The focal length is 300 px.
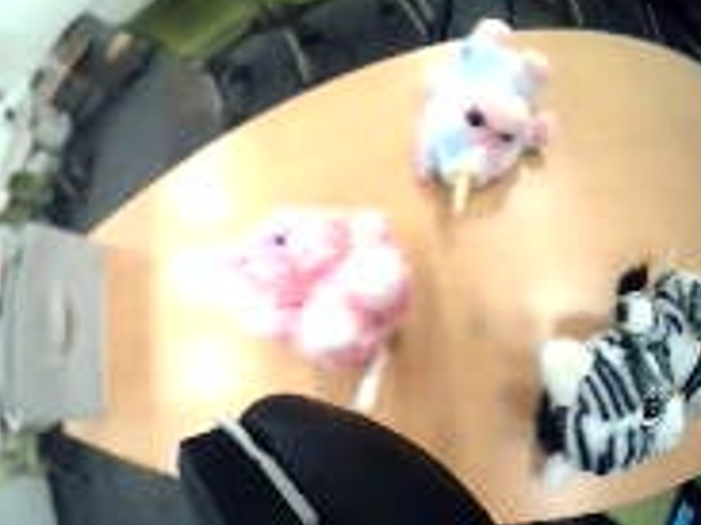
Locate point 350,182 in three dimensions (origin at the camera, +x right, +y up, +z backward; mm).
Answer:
(2, 74, -278)

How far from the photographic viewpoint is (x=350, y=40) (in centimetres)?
117.8

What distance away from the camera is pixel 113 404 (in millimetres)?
315

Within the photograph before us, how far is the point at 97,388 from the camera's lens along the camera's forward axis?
1.094ft

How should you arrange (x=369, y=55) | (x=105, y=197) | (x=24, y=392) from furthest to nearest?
(x=105, y=197) → (x=369, y=55) → (x=24, y=392)

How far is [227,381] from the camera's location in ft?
0.910

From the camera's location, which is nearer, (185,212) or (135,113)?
(185,212)

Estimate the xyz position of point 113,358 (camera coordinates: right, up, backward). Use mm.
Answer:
(-341, -143, -327)

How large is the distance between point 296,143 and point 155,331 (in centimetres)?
28.8

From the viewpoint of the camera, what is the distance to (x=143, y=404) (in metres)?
0.300

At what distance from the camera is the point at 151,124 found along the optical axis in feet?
5.170

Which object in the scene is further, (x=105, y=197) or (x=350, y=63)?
(x=105, y=197)

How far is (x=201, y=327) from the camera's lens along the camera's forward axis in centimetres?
29.6

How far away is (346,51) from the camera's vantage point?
1170mm

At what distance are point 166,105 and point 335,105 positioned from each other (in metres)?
1.906

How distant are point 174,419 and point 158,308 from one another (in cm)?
14.6

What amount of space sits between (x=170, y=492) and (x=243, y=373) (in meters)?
1.503

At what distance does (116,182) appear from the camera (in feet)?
5.129

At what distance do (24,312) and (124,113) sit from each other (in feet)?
7.652

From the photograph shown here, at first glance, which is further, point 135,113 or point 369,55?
point 135,113

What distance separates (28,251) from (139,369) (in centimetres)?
27.6

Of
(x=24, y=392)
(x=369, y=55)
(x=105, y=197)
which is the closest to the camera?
(x=24, y=392)

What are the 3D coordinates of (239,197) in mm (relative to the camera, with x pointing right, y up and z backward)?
(-117, 74, -308)
